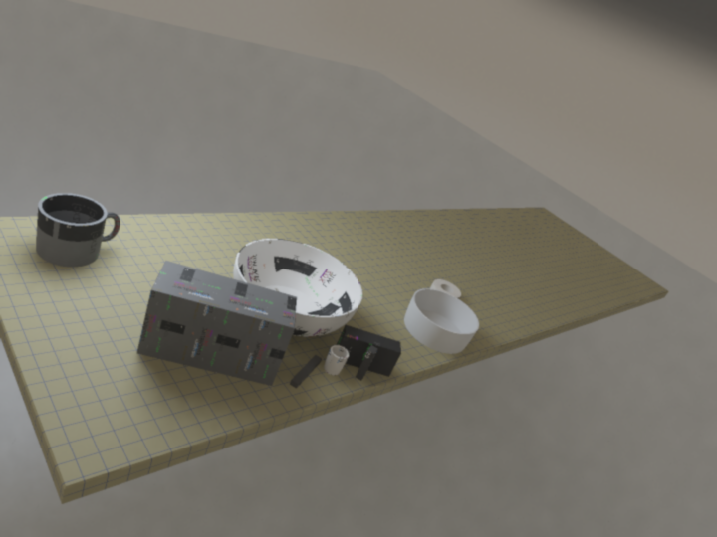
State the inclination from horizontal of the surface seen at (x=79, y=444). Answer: 0 degrees
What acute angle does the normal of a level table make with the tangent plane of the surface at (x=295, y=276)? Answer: 47 degrees
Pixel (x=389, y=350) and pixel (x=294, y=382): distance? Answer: 17.2 cm
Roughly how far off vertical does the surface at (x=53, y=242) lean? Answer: 2 degrees
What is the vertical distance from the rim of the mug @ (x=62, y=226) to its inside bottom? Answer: 7.8 cm
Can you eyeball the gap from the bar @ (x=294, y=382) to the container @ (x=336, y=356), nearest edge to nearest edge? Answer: 0.7 cm
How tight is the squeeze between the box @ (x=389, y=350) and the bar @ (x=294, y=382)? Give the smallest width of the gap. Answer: 2.7 cm
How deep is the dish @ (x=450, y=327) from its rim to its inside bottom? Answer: 5.1 cm
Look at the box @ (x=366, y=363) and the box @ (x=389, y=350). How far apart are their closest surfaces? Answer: 1.0 cm
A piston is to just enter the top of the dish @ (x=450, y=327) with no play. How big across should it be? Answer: 13.5 cm
